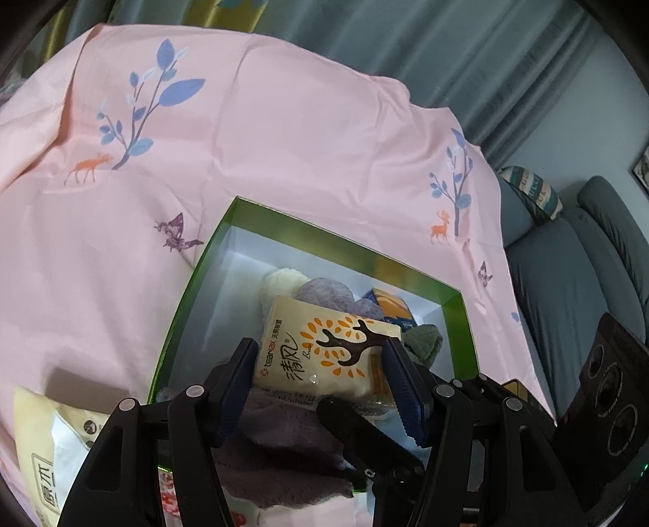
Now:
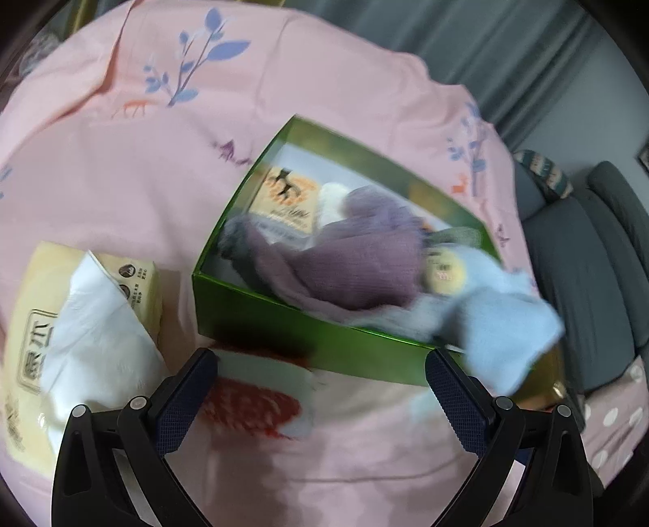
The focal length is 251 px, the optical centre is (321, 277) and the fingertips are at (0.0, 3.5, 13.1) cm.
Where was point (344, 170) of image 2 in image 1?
[299, 251]
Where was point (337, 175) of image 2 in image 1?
[291, 258]
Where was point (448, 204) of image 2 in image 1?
[418, 277]
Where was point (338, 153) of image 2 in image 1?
[292, 234]
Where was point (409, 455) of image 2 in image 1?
out of view
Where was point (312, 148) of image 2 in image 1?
[261, 230]
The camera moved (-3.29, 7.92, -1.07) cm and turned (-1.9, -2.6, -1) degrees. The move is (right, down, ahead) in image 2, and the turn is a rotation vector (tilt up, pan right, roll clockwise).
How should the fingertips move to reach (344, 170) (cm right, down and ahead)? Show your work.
Match in image 1: (299, 251)
Lens distortion: too large to triangulate
Estimated depth ~ 24.3 cm
Right of the camera ~ 2.4 cm
Down from the camera ~ -11.1 cm
From the fingertips = (right, down, depth) - fingertips = (2.4, -11.1, 24.3) - (0.0, 3.5, 13.1) = (2.4, -14.6, 11.2) cm
Is that point where the fingertips would close? no
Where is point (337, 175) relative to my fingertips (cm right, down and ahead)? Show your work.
Match in image 1: (291, 258)
Lens distortion: too large to triangulate
Estimated depth ~ 24.8 cm
Right of the camera ~ 1.7 cm
Down from the camera ~ -10.7 cm
From the fingertips = (right, down, depth) - fingertips = (1.7, -10.7, 24.8) - (0.0, 3.5, 13.1) = (1.7, -14.2, 11.7) cm
Is that point where the fingertips would close? no
